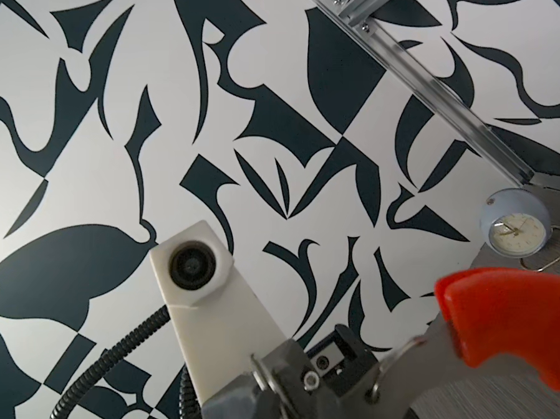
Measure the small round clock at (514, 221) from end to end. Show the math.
Real size ≈ 9.4 cm
Edge pixels: (504, 189), (526, 256)
Size in the image = √((526 − 504)² + (256 − 189)²) = 71 px
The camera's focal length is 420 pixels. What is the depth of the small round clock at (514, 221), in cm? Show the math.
Depth = focal length × real size ÷ size in the image = 420 × 9.4 ÷ 71 = 55.6 cm
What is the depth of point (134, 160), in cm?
65.5
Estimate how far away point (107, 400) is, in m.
0.689
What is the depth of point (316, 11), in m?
0.681
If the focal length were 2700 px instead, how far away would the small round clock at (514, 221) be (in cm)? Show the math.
Depth = focal length × real size ÷ size in the image = 2700 × 9.4 ÷ 71 = 357.5 cm
